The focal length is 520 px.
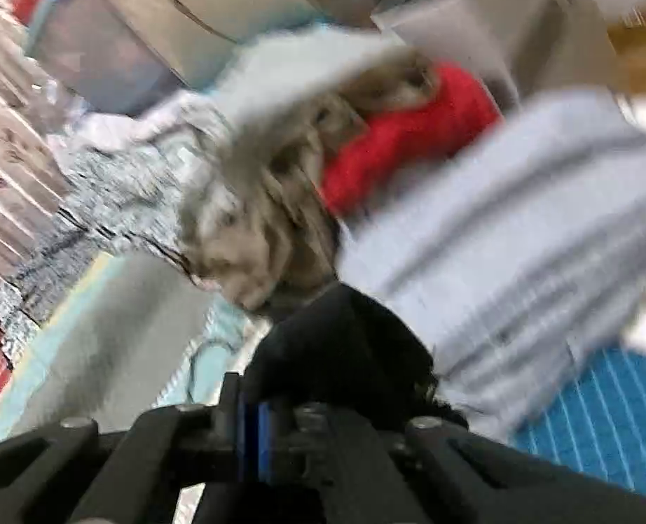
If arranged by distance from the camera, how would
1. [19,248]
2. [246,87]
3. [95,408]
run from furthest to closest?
1. [19,248]
2. [95,408]
3. [246,87]

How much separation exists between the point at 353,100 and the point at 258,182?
3.93 inches

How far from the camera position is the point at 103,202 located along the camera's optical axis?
1.003m

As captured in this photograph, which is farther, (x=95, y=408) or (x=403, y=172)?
(x=95, y=408)

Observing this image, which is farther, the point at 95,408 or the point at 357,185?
the point at 95,408

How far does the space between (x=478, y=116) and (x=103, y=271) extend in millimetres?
582

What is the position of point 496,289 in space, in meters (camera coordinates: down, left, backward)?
(0.015, -0.095, -0.279)

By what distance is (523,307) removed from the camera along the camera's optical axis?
10.45 inches

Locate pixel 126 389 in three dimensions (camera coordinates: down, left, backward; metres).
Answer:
(0.164, 0.247, -0.628)

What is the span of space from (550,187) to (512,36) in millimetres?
273

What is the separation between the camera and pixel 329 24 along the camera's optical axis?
0.600 m

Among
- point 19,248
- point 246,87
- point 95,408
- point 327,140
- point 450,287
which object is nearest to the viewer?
point 450,287

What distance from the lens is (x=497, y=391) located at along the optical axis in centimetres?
25.7

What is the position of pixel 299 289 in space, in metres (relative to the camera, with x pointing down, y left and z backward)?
(0.024, 0.020, -0.458)

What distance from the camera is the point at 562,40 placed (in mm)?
583

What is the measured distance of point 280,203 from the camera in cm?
41.8

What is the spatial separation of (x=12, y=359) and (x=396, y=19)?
75.9 centimetres

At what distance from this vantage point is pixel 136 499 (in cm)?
6.1

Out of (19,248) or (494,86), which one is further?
(19,248)

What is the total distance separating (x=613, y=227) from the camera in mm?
266

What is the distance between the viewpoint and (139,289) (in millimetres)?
701

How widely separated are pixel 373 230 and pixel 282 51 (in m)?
0.269

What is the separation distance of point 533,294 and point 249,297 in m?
0.272
